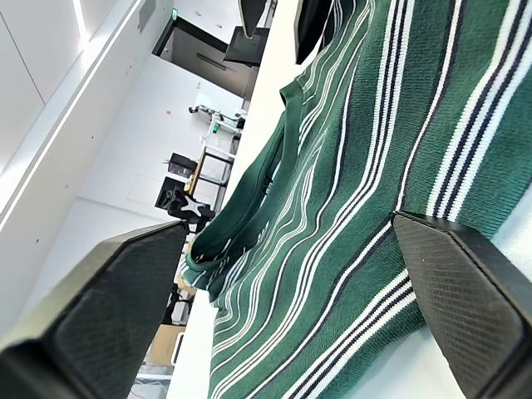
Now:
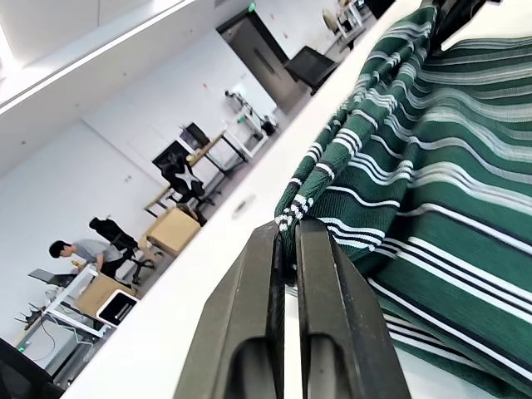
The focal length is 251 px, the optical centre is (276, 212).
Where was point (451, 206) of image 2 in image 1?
moved
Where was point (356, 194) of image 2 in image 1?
moved
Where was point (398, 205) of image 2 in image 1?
moved
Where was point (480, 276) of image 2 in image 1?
moved
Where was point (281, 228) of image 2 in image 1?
moved
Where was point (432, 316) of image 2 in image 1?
moved
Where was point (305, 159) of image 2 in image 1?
moved
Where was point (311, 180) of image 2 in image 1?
moved
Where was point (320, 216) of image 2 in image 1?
moved
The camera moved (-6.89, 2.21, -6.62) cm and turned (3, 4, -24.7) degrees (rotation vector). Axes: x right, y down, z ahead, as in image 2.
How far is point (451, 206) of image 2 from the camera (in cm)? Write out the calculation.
Same point in image 1: it moved, so can't triangulate
Depth by eye: about 10.1 cm
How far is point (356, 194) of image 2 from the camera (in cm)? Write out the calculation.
Same point in image 1: it moved, so can't triangulate
Depth by eye: about 10.2 cm
